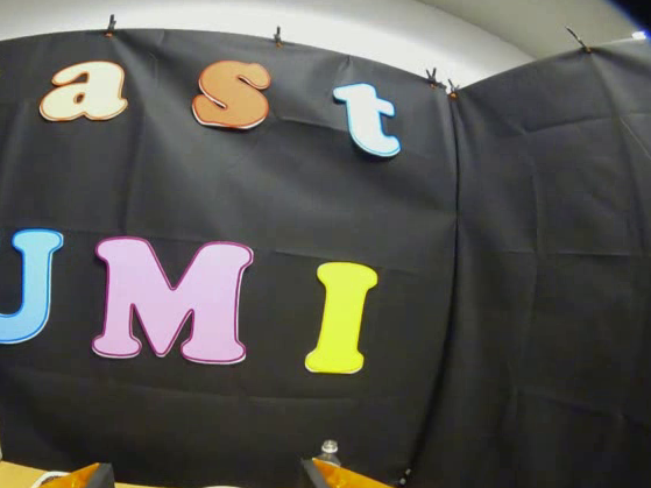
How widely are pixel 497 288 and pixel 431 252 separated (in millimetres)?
230

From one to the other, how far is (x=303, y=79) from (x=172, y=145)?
1.627 ft

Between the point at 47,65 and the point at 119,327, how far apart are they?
919 millimetres

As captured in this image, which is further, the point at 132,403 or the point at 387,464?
the point at 387,464

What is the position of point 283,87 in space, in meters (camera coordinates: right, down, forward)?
(-0.087, -0.536, 1.038)

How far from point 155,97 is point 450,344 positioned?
1.127 metres

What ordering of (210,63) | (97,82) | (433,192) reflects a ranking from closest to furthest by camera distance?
1. (97,82)
2. (210,63)
3. (433,192)

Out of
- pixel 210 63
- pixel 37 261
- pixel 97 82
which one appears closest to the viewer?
pixel 37 261

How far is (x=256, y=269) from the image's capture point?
0.860 m

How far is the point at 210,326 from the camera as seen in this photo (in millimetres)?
791

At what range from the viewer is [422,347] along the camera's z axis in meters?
0.999

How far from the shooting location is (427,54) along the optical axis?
1.437m

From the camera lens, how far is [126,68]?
0.864 m

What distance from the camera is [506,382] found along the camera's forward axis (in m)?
0.833

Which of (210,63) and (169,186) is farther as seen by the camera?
(210,63)

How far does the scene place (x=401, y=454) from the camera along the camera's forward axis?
3.057 feet

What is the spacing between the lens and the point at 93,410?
65.3 cm

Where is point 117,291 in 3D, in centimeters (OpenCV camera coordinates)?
(-45.7, 11.3, 72.5)

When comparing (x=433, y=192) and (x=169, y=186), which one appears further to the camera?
(x=433, y=192)

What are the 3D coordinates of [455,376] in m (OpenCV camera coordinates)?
(0.399, 0.395, 0.964)

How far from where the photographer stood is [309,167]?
3.267 ft

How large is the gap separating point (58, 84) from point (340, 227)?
0.911 meters

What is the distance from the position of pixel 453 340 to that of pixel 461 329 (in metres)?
0.045
